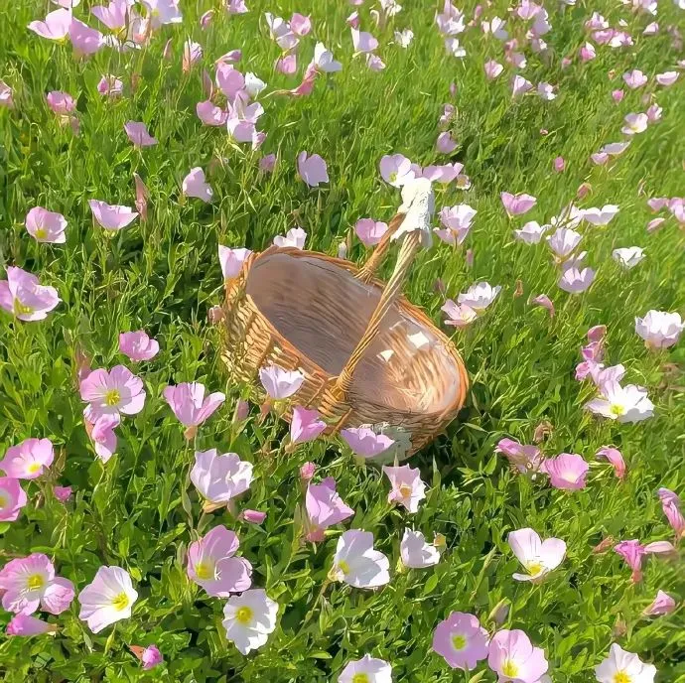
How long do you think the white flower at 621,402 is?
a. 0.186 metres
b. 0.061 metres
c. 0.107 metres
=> b
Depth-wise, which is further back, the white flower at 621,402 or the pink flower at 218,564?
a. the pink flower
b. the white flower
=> b
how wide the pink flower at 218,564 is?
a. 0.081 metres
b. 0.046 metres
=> b
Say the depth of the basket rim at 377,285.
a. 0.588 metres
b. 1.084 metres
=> b
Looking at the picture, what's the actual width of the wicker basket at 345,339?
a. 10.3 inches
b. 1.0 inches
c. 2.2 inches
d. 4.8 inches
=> a
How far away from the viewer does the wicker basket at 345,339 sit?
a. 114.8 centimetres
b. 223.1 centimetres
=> a
